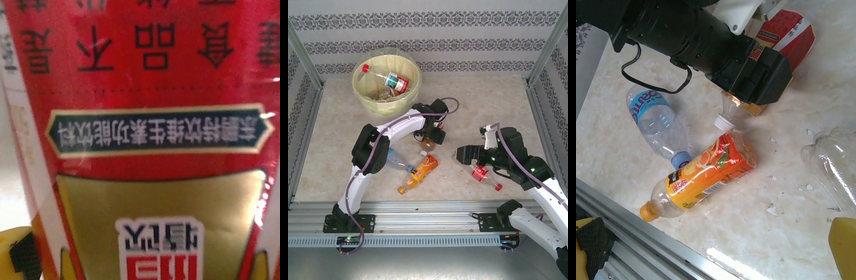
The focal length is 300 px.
Relative to the gripper's fingertips, the red-labelled bottle at <159, 87> is positioned 1 mm left, 57 mm up and 21 mm back.
